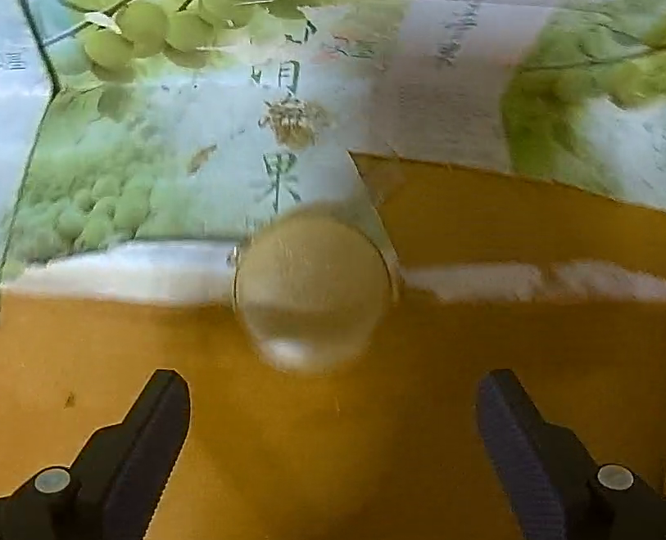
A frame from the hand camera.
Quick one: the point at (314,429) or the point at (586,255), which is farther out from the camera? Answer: The point at (586,255), I'd say.
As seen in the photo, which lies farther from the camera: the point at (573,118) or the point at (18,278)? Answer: The point at (573,118).
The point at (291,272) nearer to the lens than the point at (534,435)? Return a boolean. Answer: false
